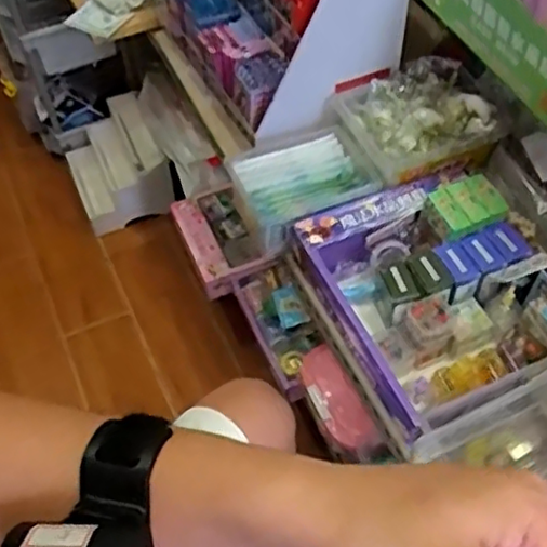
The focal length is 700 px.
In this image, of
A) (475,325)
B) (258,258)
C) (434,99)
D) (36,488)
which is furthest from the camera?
(258,258)

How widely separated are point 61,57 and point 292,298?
788 mm

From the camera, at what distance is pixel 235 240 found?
4.273 ft

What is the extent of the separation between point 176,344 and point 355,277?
0.646 m

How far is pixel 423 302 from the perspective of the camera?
807mm

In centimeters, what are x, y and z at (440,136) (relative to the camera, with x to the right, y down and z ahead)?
(21.9, -17.9, 92.6)

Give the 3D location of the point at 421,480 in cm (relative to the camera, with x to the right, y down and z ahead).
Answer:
(6.1, 8.6, 29.3)

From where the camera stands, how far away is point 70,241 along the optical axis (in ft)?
5.173

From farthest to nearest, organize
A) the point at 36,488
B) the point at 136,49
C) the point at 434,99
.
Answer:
the point at 136,49 > the point at 434,99 > the point at 36,488

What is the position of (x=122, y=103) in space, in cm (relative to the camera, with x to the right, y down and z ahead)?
(-34.2, -38.6, 158.7)

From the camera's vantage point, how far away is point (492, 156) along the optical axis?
3.081 ft

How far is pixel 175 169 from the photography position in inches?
54.74

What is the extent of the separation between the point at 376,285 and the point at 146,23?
0.669m

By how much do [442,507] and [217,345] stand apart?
114.5cm

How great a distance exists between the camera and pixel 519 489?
0.286 m

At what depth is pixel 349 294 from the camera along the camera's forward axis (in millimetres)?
894

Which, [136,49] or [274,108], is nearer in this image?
[274,108]

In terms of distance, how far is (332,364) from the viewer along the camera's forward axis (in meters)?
1.038

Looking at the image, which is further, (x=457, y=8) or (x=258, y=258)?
(x=258, y=258)

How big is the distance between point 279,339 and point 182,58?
525mm

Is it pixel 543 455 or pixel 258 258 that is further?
pixel 258 258

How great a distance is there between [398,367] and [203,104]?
2.033 feet

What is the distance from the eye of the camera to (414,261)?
0.836 meters
